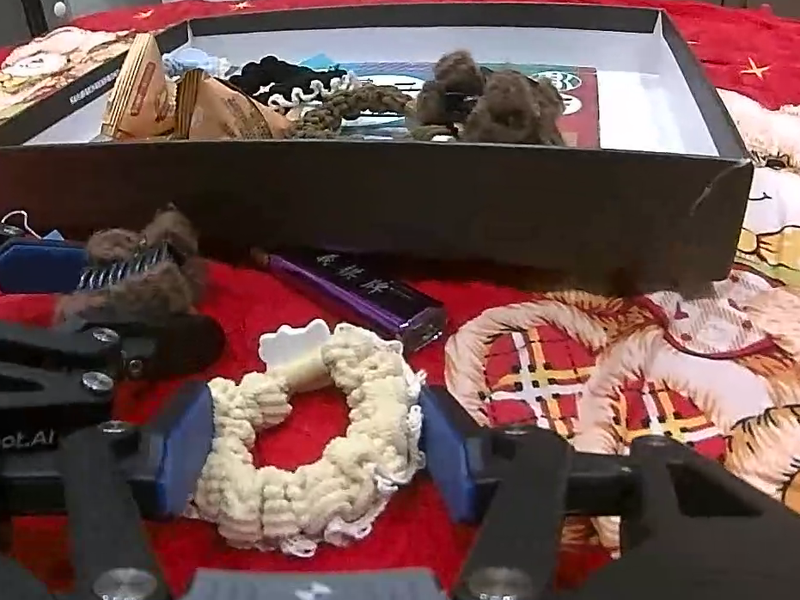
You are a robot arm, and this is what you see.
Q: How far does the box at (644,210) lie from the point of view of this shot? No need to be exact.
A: 169 millimeters.
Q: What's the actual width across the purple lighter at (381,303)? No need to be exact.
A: 18 millimeters.
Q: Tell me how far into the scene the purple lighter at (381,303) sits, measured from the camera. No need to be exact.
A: 192 millimeters.
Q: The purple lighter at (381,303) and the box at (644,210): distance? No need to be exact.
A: 84 millimeters.
